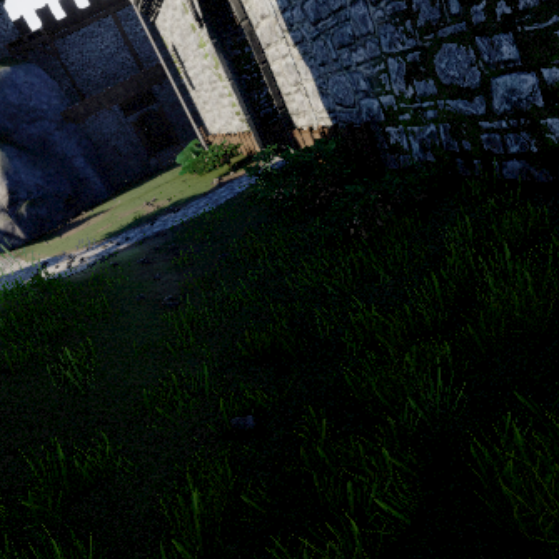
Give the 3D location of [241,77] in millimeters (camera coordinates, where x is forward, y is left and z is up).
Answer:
(22974, 1380, 7633)

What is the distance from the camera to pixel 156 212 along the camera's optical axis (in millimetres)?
24296

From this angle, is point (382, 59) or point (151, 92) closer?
point (382, 59)

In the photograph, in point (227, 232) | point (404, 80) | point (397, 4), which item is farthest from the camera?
point (227, 232)

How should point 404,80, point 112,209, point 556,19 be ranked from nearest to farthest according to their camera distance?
point 556,19 < point 404,80 < point 112,209

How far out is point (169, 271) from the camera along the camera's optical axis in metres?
13.0

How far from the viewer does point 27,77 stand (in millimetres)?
40307

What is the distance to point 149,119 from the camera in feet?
159

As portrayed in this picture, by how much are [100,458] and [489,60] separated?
7.69 meters

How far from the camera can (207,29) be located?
72.3ft

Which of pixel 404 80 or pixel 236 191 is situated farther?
pixel 236 191

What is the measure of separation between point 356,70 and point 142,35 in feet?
129

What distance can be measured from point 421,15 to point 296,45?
20.5ft

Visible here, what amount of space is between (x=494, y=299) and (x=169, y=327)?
5.56 metres

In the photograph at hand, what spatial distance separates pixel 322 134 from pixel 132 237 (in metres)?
8.95

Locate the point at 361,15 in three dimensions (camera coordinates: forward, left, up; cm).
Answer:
(1144, -165, 498)

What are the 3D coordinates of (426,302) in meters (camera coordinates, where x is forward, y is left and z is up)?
(6.63, -1.85, -0.32)

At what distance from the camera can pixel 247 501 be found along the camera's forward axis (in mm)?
4182

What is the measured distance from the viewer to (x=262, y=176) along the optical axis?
17.5 metres

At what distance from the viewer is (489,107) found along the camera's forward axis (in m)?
8.88

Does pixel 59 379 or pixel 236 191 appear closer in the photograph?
pixel 59 379

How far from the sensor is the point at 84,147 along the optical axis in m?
40.5

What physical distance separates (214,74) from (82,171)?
57.9ft
